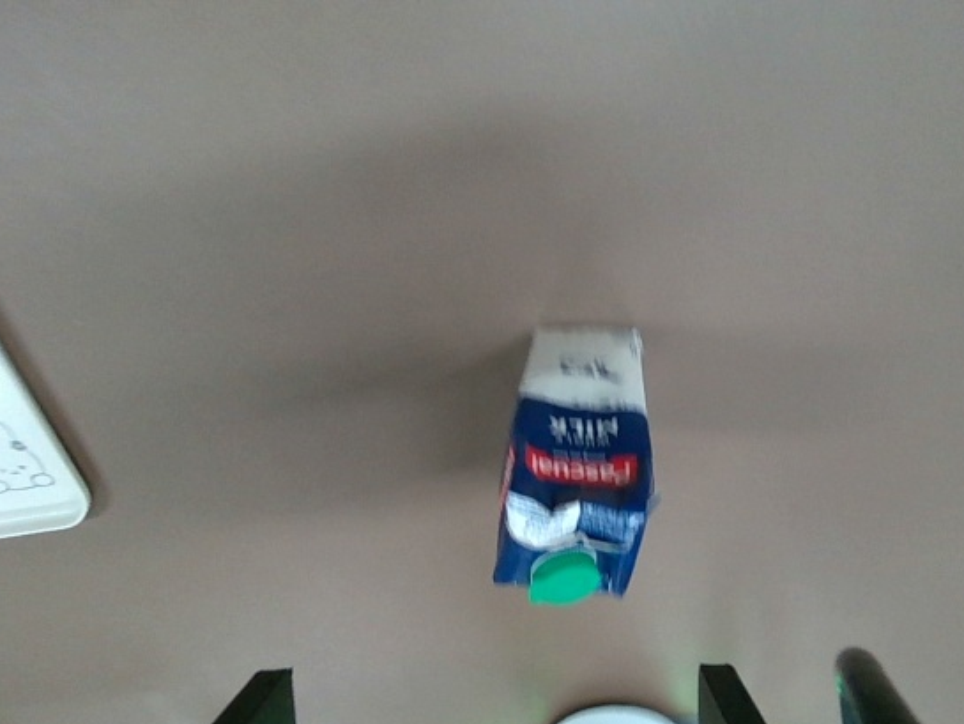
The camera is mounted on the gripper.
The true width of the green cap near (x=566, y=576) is 3.2 centimetres.
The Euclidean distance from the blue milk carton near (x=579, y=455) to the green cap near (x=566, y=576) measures 6.0 centimetres.
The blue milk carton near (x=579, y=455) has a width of 7.1 centimetres.
